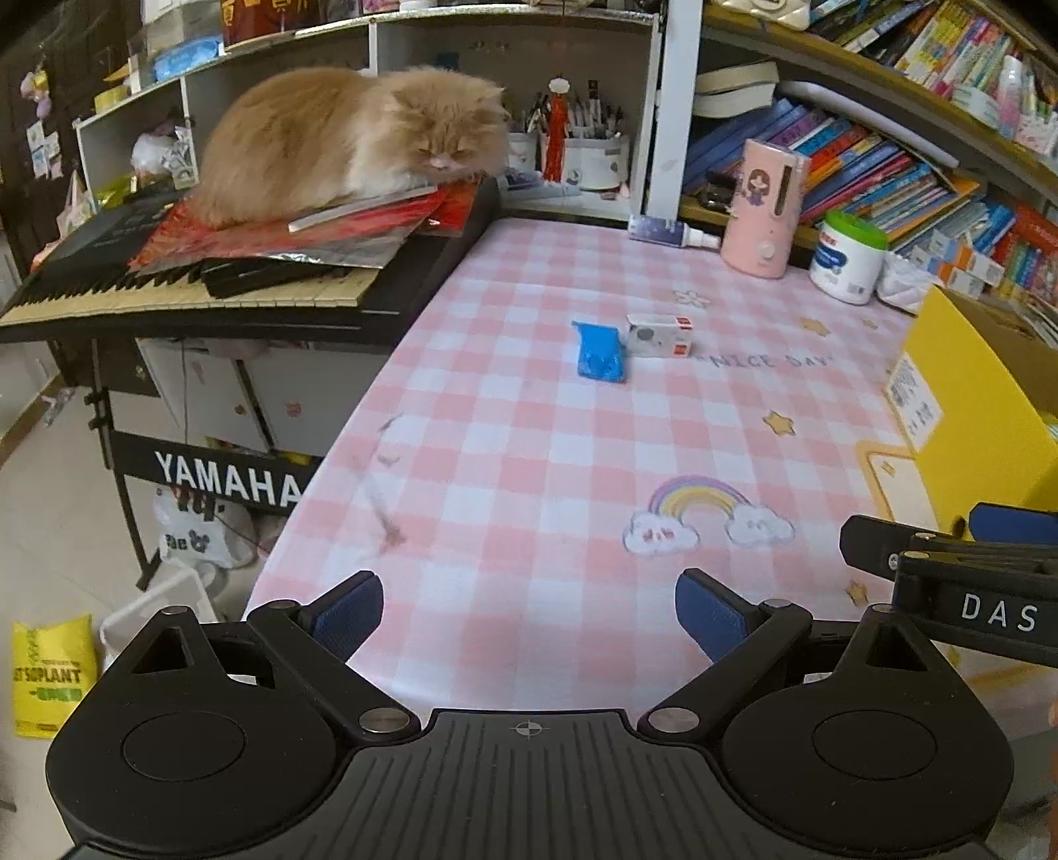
> distance the cat @ 310,138 and the green-lidded white jar @ 850,252
a: 102.2 cm b: 41.2 cm c: 64.9 cm
c: 64.9 cm
> Grasp planning: width of the blue packet @ 600,359?
a: 5.4 cm b: 3.1 cm
b: 3.1 cm
> Give me the depth of the pink dispenser @ 766,207.
a: 31.3 cm b: 72.0 cm c: 47.5 cm
c: 47.5 cm
